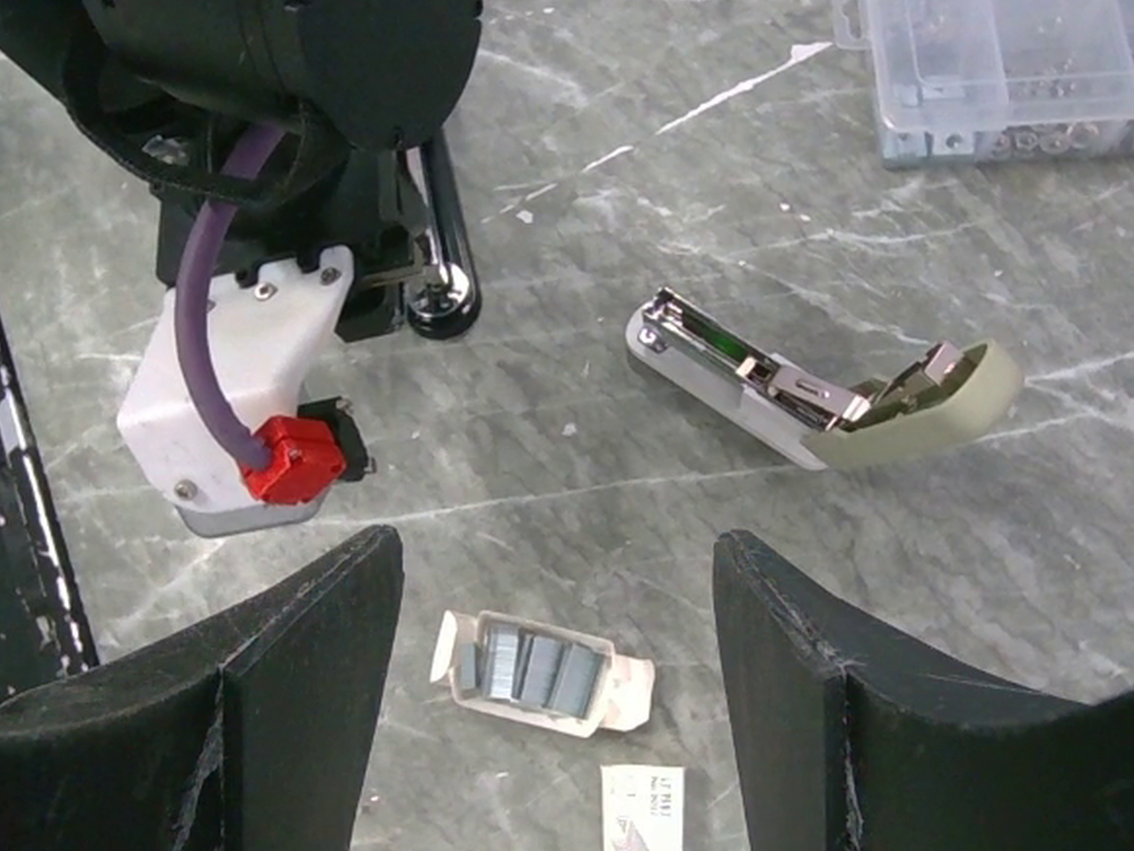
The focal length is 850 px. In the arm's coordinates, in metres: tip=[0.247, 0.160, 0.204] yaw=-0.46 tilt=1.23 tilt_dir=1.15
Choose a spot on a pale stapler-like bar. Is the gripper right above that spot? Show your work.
Pale stapler-like bar: at (904, 417)
Where the gripper would land: (631, 666)
Gap right in the picture ~ 0.091 m
Gap up in the picture ~ 0.064 m
Picture right, in the arm's axes = (cos(yaw), sin(yaw)) = (cos(-0.46), sin(-0.46)) = (0.896, -0.444)
Picture up, in the arm's axes = (-sin(yaw), cos(yaw)) = (0.444, 0.896)
Move = gap right * picture right + gap up * picture up = 0.091 * (0.896, -0.444) + 0.064 * (0.444, 0.896) = (0.110, 0.017) m
Goal = tip + move = (0.247, 0.160) + (0.110, 0.017) = (0.357, 0.177) m
Length of the move = sqrt(0.110**2 + 0.017**2) = 0.111 m
Lined up (within 0.02 m)? 0.111 >= 0.02, so no
